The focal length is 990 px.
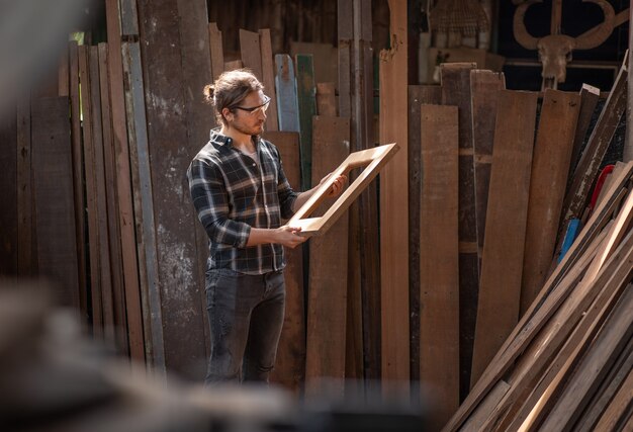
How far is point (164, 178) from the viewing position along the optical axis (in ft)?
17.4

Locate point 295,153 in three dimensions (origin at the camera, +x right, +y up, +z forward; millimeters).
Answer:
(-111, 334, 5281)

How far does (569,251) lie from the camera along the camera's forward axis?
468 cm

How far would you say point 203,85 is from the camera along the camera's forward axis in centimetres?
529

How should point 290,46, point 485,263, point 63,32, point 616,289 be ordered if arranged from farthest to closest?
point 290,46 > point 485,263 > point 616,289 > point 63,32

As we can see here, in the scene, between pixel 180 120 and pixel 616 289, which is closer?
pixel 616 289

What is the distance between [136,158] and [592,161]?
2.40 metres

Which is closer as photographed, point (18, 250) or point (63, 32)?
point (63, 32)

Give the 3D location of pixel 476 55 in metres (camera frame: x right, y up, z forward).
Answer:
(1.51, 1.51, 9.32)

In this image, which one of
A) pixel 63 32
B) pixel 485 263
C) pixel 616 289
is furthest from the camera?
pixel 485 263

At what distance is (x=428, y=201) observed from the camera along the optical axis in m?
5.21

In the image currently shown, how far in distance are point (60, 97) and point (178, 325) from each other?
1.45 m

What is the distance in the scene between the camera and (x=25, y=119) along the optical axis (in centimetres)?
566

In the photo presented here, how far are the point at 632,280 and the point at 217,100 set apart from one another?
1.82 metres

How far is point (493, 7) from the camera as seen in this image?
948 centimetres

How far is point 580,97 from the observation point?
5074mm

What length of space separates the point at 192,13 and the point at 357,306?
1799mm

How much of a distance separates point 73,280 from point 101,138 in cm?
83

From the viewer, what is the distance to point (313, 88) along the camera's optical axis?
5336 mm

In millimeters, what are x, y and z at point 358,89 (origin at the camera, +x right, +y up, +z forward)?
(224, 674, 5281)

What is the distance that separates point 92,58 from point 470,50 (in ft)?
15.7

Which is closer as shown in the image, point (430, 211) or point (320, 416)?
point (320, 416)

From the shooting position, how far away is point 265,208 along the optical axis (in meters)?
4.27
